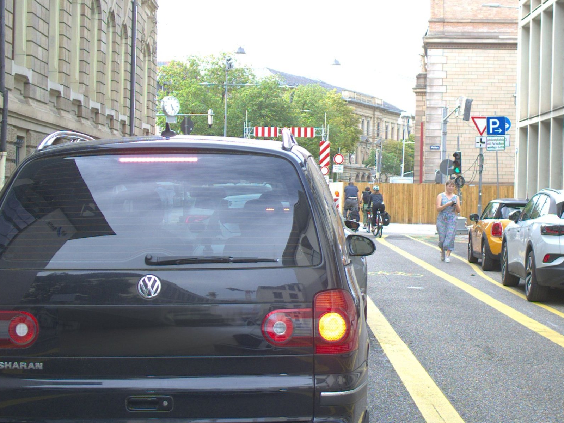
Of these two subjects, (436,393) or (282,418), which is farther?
(436,393)

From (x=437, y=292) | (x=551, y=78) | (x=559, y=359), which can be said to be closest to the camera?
(x=559, y=359)

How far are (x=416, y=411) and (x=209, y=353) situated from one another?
379cm

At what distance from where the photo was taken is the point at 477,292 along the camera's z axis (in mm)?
18356

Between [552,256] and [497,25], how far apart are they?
162ft

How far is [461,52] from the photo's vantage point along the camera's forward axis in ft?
210

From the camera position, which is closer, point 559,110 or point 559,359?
point 559,359

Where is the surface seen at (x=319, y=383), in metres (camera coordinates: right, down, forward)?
(0.15, 0.67, 4.73)

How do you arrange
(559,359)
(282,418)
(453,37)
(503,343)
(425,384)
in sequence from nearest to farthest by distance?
(282,418) → (425,384) → (559,359) → (503,343) → (453,37)

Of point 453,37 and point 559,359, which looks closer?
point 559,359

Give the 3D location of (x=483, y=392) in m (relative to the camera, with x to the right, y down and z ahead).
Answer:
(1.52, 1.36, 9.09)

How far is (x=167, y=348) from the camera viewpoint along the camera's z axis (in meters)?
4.71

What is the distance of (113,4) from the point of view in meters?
39.7

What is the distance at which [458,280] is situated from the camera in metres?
20.6

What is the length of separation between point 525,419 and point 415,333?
184 inches

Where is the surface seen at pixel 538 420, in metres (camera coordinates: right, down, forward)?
(1.73, 1.40, 8.15)

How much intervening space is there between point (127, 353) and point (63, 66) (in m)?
29.3

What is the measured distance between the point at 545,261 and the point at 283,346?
12516mm

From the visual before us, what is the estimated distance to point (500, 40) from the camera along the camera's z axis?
209 feet

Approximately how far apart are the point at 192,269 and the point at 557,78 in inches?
1387

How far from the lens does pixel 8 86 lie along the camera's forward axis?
25.8 metres

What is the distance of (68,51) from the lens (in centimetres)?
3320

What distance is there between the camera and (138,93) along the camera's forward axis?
152ft
